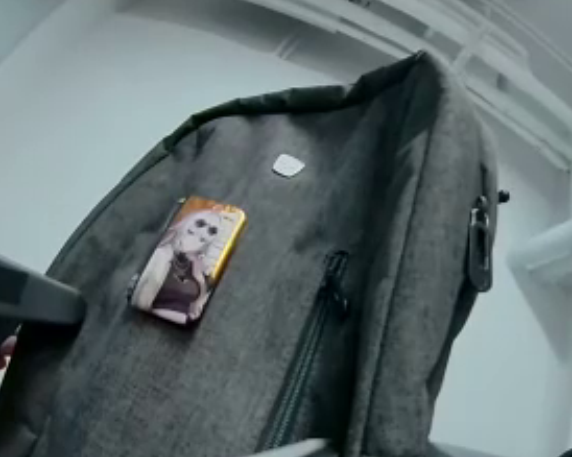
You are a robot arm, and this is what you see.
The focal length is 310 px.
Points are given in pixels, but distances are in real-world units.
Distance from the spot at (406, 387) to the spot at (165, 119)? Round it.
About 165 centimeters

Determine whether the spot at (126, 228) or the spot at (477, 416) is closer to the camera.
The spot at (126, 228)

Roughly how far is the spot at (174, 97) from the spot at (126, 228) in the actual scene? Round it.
About 156 centimeters

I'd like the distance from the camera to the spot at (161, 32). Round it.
About 174 centimeters

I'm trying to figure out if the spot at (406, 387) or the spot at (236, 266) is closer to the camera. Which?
The spot at (406, 387)

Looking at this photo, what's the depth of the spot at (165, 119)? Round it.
About 151 centimeters

